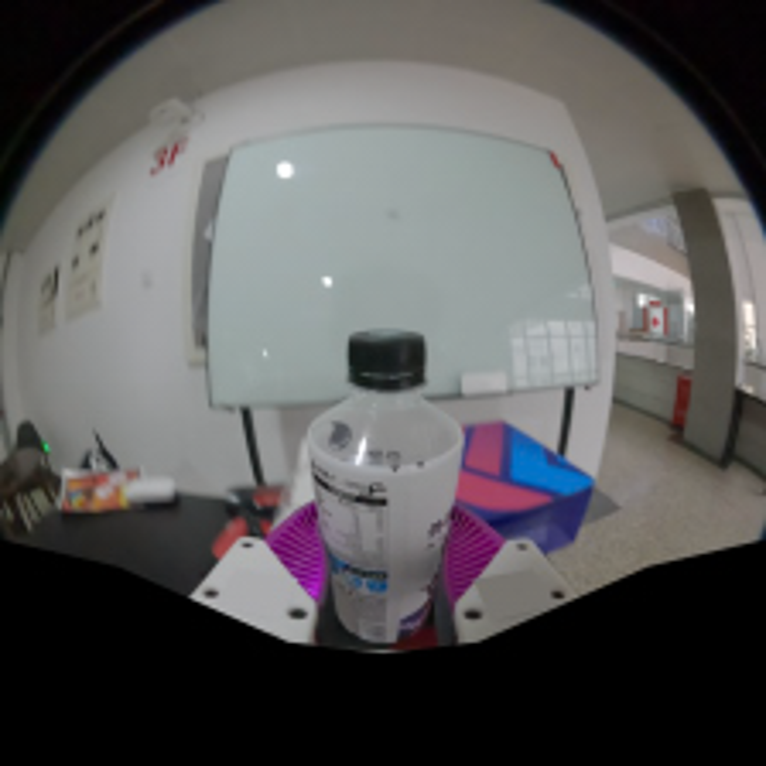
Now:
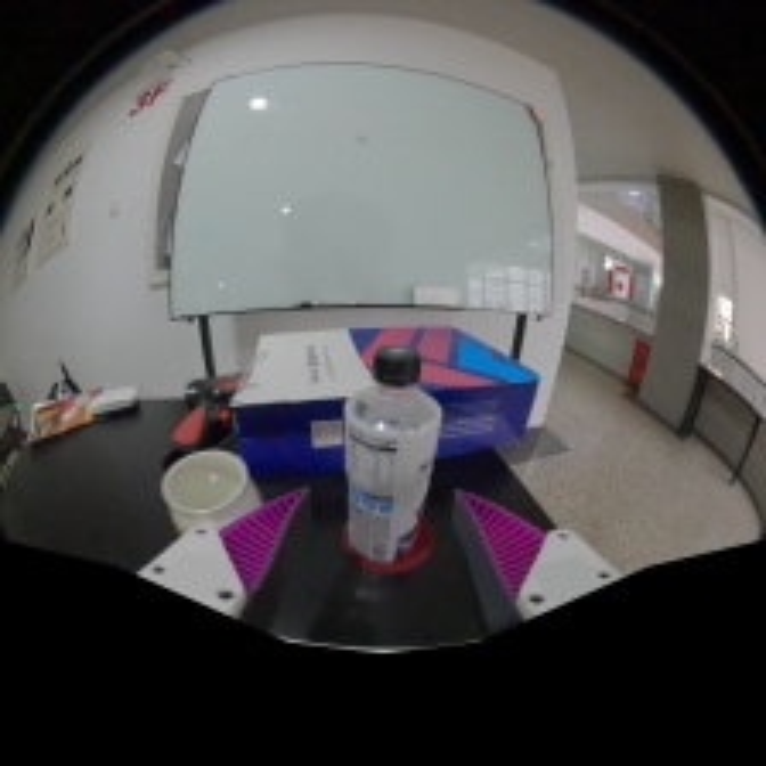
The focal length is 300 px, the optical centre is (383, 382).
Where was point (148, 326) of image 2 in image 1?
[190, 403]
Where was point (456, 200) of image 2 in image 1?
[495, 273]
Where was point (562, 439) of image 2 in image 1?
[613, 498]
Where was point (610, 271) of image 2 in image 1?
[644, 308]
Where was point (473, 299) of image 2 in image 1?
[521, 379]
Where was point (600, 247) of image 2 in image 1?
[632, 285]
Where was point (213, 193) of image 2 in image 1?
[245, 277]
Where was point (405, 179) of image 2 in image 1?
[441, 256]
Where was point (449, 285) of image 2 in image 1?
[496, 368]
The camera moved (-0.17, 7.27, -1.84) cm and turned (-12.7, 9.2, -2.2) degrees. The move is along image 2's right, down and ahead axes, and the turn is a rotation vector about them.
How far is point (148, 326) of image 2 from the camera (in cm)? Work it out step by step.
Same point in image 1: (190, 403)
Lens distortion: too large to triangulate
Depth ≈ 104.3 cm
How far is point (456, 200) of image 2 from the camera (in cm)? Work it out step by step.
Same point in image 1: (495, 273)
Lens distortion: too large to triangulate
Depth ≈ 74.1 cm
